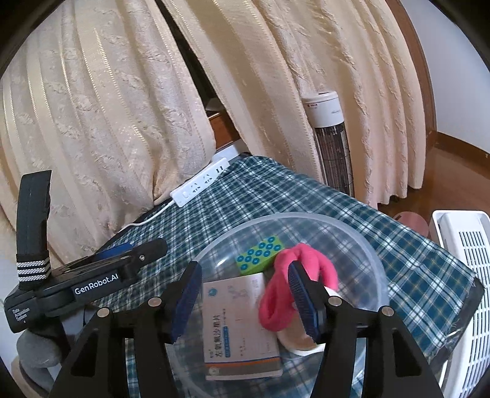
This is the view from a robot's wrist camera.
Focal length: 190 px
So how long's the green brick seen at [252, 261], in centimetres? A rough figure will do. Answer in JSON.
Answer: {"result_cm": 6}
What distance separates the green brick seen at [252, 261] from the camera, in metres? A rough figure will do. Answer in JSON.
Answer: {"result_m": 0.22}
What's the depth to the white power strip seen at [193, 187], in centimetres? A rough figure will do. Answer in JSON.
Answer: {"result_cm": 49}
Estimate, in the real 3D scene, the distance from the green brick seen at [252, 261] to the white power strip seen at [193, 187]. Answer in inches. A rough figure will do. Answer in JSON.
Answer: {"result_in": 13}
